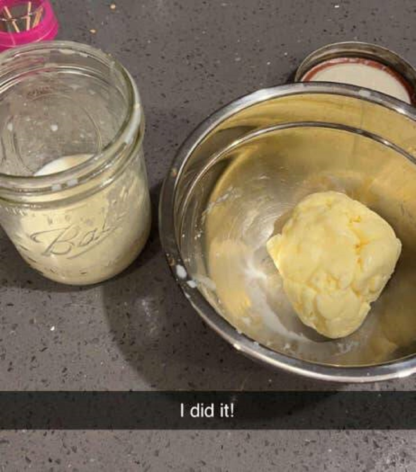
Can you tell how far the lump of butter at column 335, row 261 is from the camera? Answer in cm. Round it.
It's roughly 51 cm from the lens.
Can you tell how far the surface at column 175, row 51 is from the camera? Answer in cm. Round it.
It's roughly 64 cm from the lens.
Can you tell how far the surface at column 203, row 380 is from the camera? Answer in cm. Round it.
It's roughly 51 cm from the lens.
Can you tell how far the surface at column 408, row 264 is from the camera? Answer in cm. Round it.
It's roughly 53 cm from the lens.
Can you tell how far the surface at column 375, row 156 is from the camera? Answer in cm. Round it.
It's roughly 54 cm from the lens.
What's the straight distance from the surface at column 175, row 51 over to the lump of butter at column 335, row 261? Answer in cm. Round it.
Approximately 23 cm.
